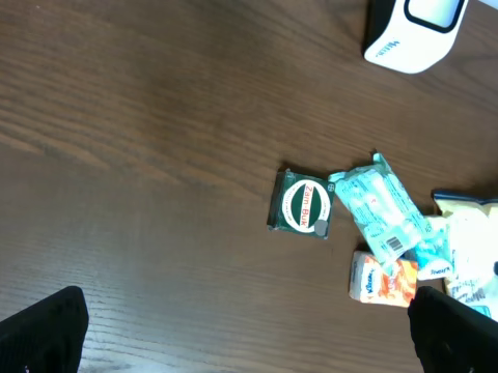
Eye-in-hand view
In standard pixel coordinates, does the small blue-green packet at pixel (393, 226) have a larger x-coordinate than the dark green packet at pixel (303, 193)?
Yes.
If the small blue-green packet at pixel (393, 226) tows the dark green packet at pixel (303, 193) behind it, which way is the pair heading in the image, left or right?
Right.
